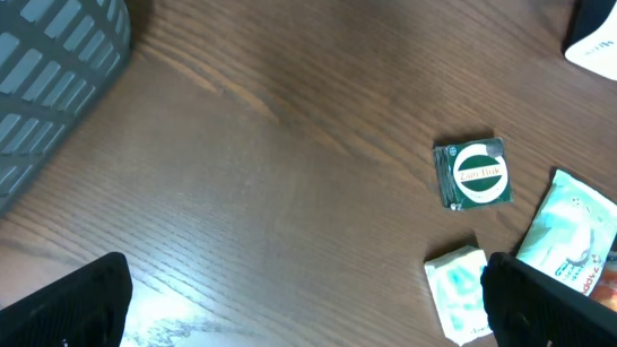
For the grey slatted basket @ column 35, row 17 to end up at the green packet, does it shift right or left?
right
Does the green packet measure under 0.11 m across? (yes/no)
Yes.
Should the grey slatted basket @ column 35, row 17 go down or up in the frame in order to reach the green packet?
down
